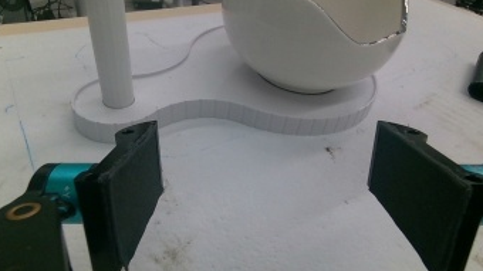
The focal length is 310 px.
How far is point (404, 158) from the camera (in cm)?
8.9
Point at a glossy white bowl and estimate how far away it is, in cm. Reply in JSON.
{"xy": [314, 19], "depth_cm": 17.5}
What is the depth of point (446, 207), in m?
0.073
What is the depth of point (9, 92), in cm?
21.6
